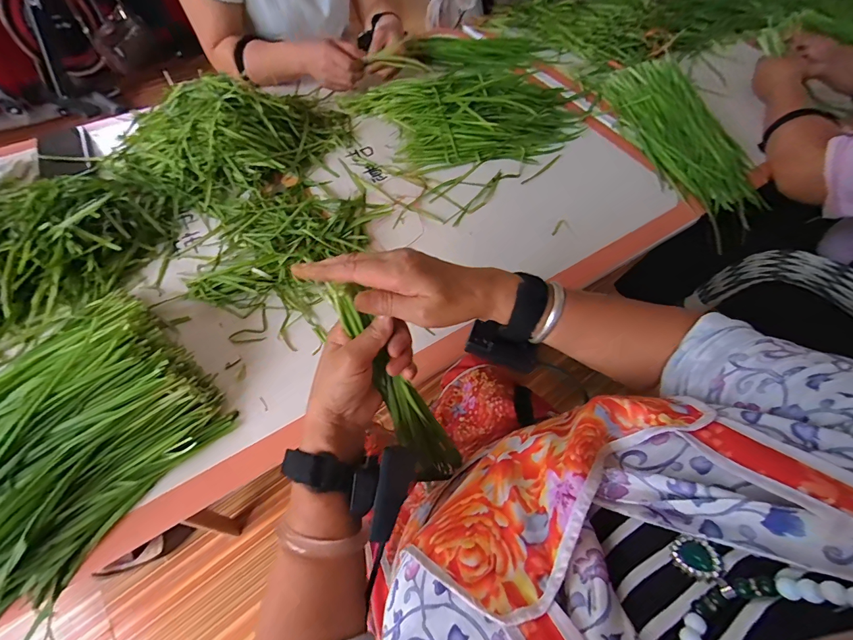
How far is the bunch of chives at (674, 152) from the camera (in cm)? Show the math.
Endpoints: (617, 69), (746, 229)
True span ≈ 38.1 cm
Span in pixels = √((746 − 617)² + (229 − 69)²) = 206 px
Focal length ≈ 370 px
Distance from the camera = focal length × true span ÷ span in pixels = 370 × 38.1 ÷ 206 = 68.4 cm
